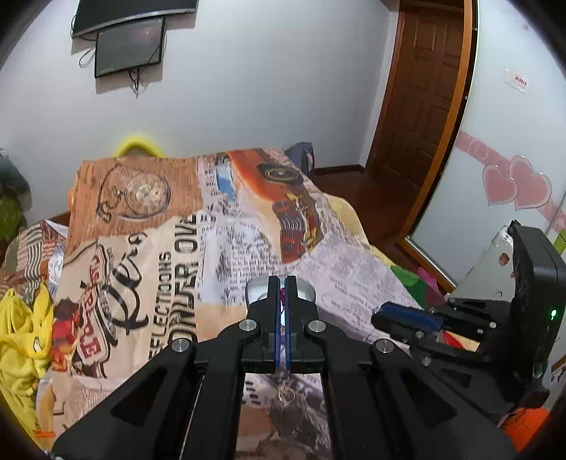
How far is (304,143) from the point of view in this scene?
1462 millimetres

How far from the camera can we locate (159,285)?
291mm

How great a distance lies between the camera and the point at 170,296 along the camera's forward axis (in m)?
0.282

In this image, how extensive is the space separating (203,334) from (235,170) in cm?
56.1

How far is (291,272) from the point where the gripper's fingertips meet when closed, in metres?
0.235

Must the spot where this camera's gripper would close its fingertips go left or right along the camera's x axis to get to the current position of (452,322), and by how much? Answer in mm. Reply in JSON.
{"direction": "right", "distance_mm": 141}

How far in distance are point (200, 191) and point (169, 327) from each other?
0.425 m

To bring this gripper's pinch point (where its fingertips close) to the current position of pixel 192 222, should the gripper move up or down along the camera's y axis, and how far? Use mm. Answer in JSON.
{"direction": "up", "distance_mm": 46}

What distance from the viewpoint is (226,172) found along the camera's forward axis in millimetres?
695

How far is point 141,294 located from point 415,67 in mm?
2246

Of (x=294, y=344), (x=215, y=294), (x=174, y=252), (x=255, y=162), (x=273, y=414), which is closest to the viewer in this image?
(x=294, y=344)

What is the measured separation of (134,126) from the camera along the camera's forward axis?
3.114 ft

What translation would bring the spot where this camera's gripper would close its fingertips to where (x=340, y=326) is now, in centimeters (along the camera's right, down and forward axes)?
(8.1, 10.6, 15.1)

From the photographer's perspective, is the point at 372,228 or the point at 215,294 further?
the point at 372,228

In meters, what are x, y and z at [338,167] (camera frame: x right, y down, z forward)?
(0.552, -0.613, 2.089)

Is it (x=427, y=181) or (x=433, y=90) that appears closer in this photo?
(x=427, y=181)

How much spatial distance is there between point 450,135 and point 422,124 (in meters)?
0.810

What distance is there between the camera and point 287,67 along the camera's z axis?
1191mm

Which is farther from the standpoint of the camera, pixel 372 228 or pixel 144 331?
pixel 372 228

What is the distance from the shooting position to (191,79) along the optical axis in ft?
3.162

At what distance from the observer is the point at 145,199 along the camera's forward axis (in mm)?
468

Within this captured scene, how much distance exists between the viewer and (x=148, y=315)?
0.236 meters

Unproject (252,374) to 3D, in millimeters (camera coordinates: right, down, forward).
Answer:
(-39, 179, 220)

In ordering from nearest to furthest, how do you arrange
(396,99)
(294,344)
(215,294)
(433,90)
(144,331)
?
(294,344), (144,331), (215,294), (433,90), (396,99)

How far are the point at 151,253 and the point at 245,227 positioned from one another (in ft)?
0.594

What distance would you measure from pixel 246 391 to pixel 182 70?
55.02 inches

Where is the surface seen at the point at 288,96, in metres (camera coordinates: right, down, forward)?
(0.030, -0.938, 1.347)
